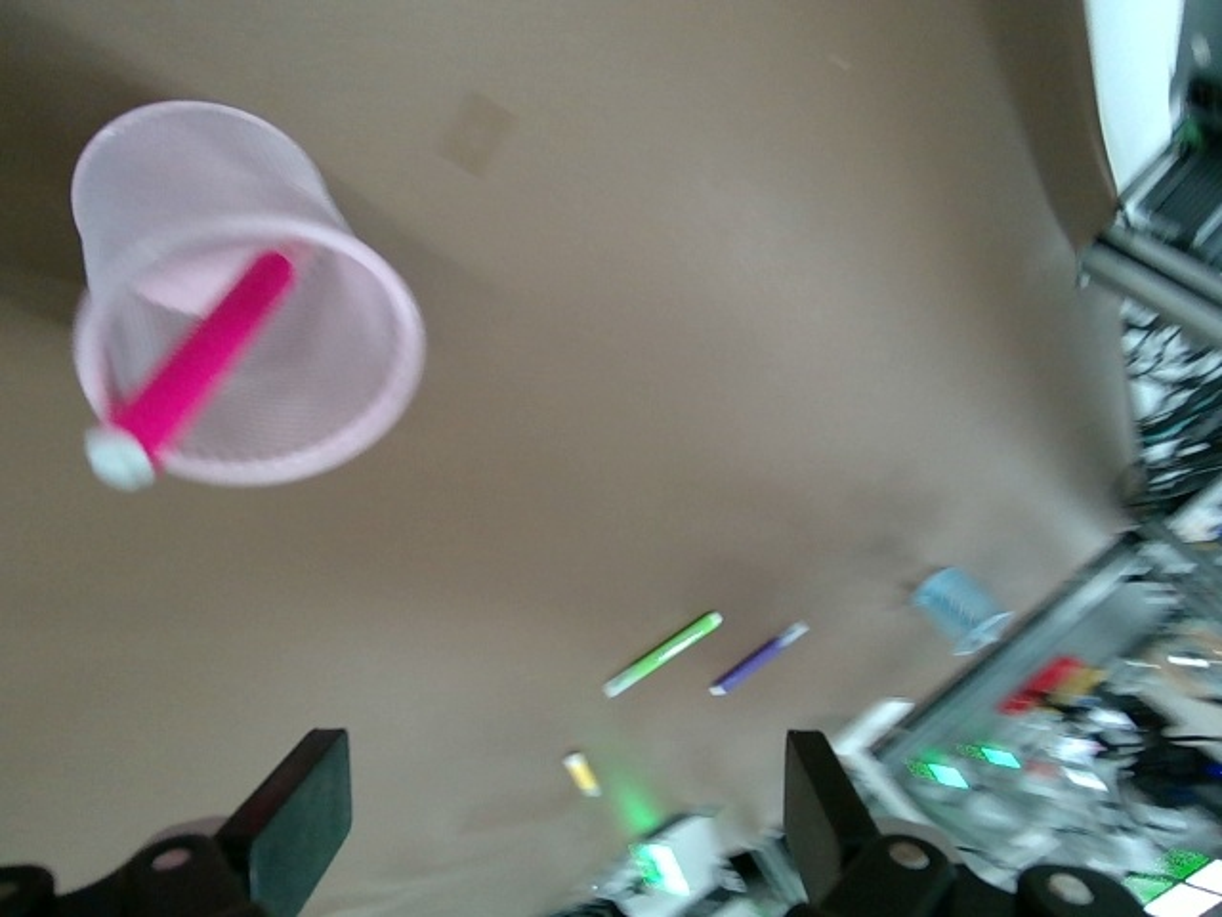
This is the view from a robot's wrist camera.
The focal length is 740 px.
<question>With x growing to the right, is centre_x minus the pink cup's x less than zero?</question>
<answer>no</answer>
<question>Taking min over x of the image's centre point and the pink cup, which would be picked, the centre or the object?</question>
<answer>the object</answer>
